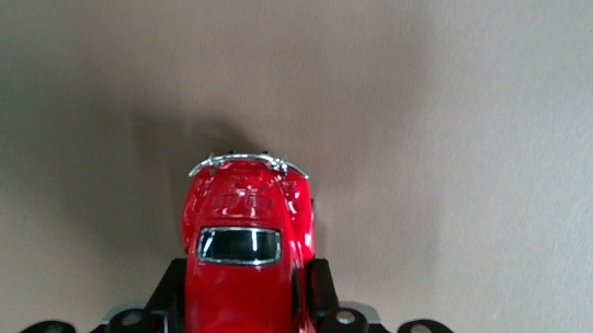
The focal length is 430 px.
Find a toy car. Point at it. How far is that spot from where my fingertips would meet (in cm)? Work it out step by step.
Where the fingertips would meet: pixel (248, 281), depth ≈ 16.4 cm
Toy car: pixel (248, 206), depth ≈ 12.9 cm
Forward = object depth − fingertip depth = 12.9 − 16.4 = -3.5 cm
Right of the fingertips ≈ 0.2 cm
Down from the fingertips ≈ -3.6 cm
Total distance = √(forward² + right² + down²) = √((-3.5)² + 0.2² + (-3.6)²) = 5.0 cm
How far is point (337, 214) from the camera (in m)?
0.152
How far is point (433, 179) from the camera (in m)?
0.143
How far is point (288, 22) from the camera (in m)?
0.140
